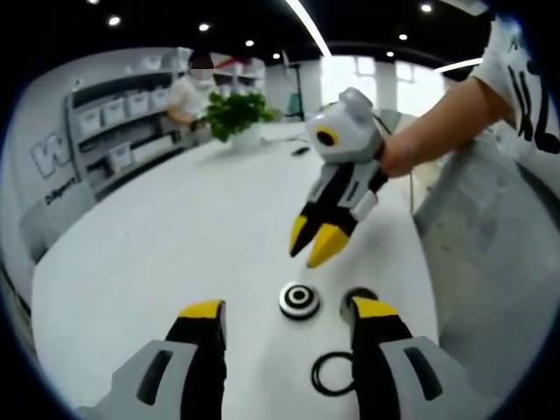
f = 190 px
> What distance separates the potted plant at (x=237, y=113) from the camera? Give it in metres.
0.676m.
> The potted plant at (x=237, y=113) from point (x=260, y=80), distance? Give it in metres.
4.149m.
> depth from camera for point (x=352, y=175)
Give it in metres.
0.214m.
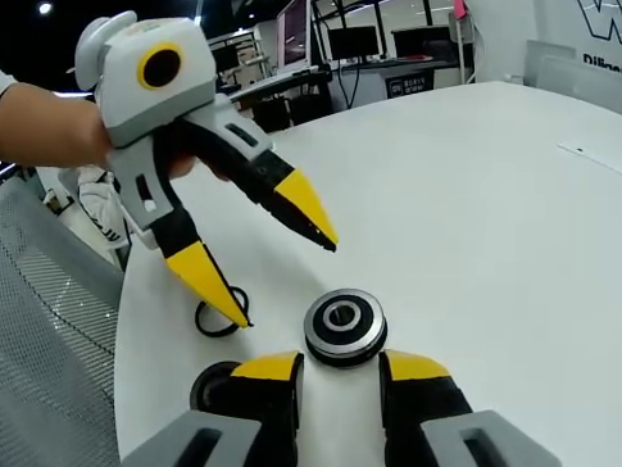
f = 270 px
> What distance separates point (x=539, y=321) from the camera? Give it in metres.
0.105m.
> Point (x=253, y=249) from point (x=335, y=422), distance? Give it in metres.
0.158m.
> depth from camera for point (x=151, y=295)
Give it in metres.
0.213m.
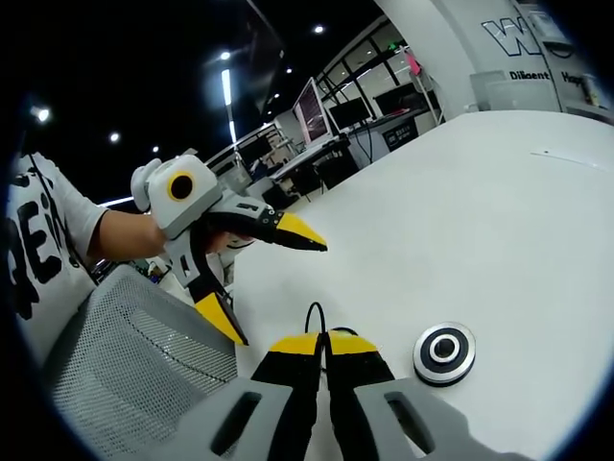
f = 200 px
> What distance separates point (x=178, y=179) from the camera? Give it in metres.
0.149m.
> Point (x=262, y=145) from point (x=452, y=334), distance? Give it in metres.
3.719m.
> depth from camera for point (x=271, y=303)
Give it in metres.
0.254m.
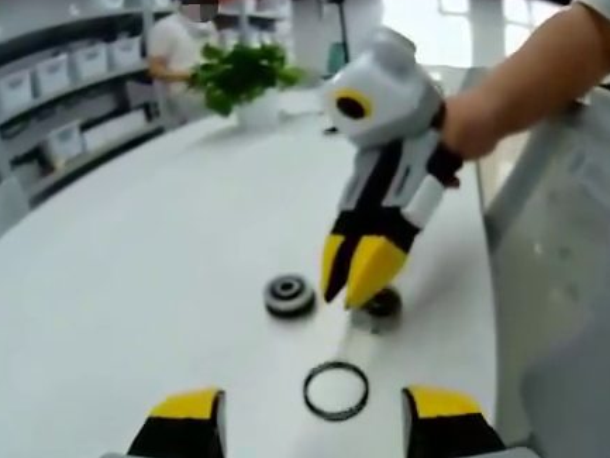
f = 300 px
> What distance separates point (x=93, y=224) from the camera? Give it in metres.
0.476m.
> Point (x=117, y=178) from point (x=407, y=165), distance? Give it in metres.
0.823m.
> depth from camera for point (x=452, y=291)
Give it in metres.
0.241m.
